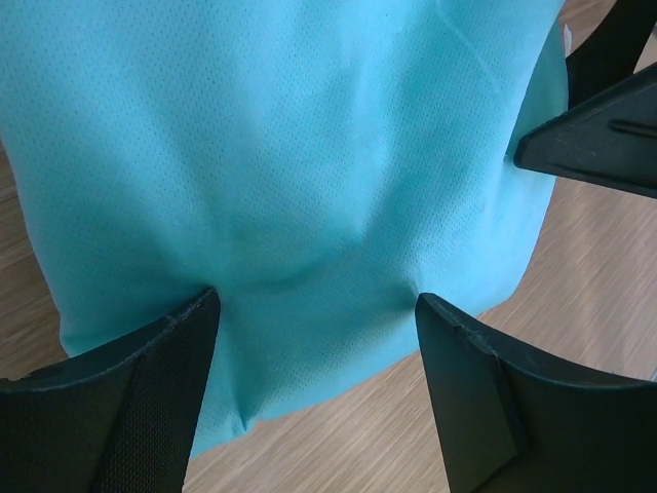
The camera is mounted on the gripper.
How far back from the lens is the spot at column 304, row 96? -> ~5.2 inches.
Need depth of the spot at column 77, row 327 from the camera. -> ~4.7 inches.
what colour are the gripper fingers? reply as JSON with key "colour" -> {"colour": "black"}
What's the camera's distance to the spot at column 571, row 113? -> ~6.4 inches.
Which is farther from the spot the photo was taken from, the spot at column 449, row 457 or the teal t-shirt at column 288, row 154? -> The teal t-shirt at column 288, row 154.
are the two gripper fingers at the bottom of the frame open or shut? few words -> open, spread apart
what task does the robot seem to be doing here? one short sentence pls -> It seems to be handling or folding a piece of cloth on a wood-look surface.
